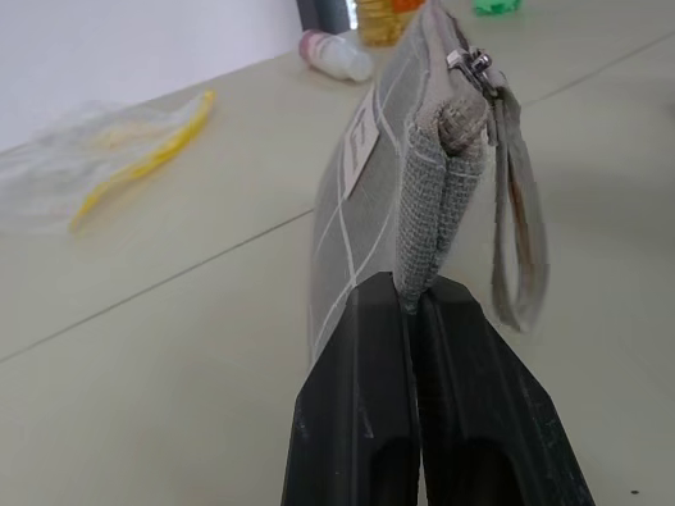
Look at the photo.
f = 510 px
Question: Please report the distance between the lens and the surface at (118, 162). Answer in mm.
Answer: About 427 mm.

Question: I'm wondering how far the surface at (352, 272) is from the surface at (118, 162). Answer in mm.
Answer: About 351 mm.

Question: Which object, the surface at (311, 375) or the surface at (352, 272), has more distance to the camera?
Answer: The surface at (352, 272).

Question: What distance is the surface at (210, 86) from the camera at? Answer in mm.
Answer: About 630 mm.

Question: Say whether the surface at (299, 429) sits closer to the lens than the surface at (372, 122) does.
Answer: Yes.

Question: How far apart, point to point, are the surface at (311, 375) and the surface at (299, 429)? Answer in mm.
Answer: About 8 mm.

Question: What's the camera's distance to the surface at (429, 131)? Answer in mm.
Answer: About 74 mm.

